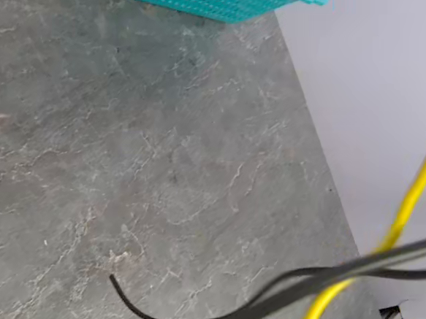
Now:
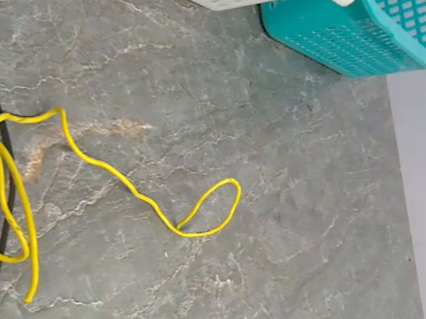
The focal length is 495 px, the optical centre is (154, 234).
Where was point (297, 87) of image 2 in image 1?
[174, 43]
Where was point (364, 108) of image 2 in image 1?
[255, 51]
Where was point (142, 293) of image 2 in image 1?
[23, 286]
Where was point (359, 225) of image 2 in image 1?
[268, 168]
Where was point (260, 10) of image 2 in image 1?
out of view
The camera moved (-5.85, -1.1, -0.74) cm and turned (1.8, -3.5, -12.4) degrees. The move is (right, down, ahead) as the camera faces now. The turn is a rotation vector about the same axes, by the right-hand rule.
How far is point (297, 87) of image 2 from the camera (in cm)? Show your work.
Same point in image 1: (174, 43)
Lens distortion: small, but non-square pixels can throw off triangulation
Depth ≈ 50.2 cm
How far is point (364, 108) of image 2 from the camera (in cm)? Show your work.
Same point in image 1: (255, 51)
Lens distortion: small, but non-square pixels can throw off triangulation
Depth ≈ 62.4 cm
